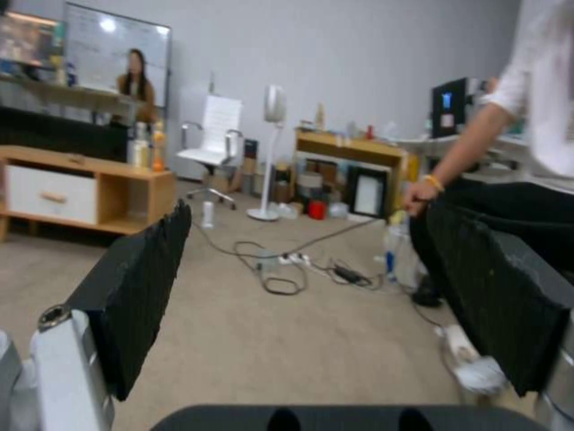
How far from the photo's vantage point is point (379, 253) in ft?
8.345

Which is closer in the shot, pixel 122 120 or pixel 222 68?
pixel 122 120

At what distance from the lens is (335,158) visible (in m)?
4.333

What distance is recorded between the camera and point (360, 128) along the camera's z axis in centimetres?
461.5

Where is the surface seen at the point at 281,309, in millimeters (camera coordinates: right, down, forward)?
(-42, 349, 1422)

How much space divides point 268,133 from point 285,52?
3.108 ft

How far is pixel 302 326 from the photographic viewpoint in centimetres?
130.9

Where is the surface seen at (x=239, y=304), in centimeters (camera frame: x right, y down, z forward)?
(-24.2, 32.8, 139.6)

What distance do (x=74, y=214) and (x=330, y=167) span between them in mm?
3264

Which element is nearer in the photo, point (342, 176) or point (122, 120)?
point (122, 120)

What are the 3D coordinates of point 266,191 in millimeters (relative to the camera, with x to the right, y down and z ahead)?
(-238, -173, 2970)

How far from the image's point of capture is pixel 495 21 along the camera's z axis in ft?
14.914

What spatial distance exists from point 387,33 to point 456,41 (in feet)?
3.626

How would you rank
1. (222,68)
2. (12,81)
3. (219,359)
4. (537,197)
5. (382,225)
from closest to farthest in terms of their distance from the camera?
(537,197) < (219,359) < (12,81) < (382,225) < (222,68)

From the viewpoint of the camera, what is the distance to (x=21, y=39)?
2.627 m

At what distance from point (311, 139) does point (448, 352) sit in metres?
2.673

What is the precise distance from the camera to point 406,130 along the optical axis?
4.649 m

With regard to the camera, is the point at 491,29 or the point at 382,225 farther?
the point at 491,29

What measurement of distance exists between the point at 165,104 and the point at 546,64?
449.4cm

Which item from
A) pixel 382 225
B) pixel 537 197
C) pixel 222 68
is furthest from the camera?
pixel 222 68

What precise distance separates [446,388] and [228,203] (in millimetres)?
2638

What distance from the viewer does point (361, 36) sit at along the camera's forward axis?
446.7 centimetres

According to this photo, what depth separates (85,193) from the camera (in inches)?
59.28
